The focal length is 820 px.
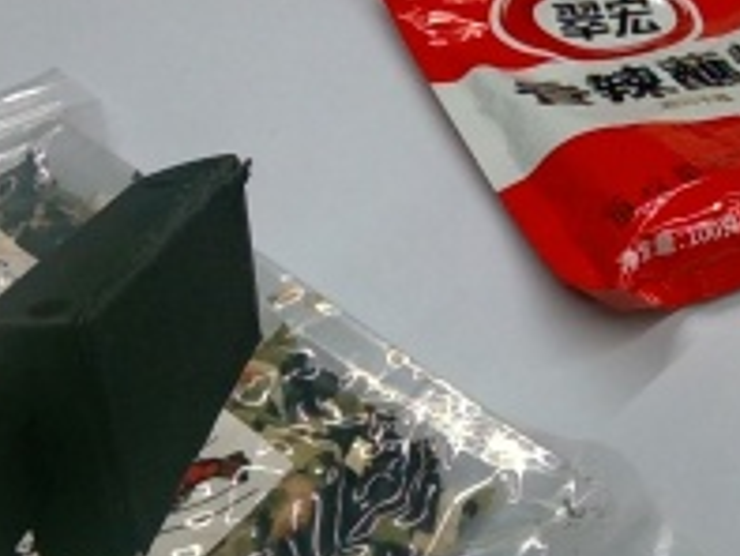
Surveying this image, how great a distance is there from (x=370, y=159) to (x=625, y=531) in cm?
14.3

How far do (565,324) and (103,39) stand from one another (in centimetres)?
21.6

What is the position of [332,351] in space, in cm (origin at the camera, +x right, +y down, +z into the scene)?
(-0.8, 1.7, 20.1)

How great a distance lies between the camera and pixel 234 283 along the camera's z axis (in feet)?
0.344

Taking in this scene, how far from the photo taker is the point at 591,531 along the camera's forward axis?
0.547 ft

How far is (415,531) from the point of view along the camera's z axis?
167 millimetres

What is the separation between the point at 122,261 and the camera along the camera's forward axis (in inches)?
3.32

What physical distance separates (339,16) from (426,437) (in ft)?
0.666

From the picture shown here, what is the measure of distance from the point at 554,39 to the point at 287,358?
0.555 ft

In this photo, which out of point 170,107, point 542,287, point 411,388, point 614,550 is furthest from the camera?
point 170,107

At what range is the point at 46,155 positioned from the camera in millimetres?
261

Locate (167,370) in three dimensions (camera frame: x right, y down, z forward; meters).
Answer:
(-0.020, 0.009, 0.088)

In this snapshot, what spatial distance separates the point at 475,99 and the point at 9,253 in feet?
0.472

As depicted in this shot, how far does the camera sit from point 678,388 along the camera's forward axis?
7.64 inches

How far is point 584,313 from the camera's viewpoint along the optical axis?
0.214 m

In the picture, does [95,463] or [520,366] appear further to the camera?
[520,366]

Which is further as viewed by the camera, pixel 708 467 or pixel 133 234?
pixel 708 467

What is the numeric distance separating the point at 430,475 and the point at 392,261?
7.5 centimetres

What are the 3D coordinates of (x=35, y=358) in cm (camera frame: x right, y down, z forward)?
(-2.8, 0.7, 7.6)

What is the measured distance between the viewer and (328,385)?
194 mm

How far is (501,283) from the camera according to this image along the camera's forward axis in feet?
0.733

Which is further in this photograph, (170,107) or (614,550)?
(170,107)

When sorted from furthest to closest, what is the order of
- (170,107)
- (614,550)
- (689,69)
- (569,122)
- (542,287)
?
1. (170,107)
2. (689,69)
3. (569,122)
4. (542,287)
5. (614,550)
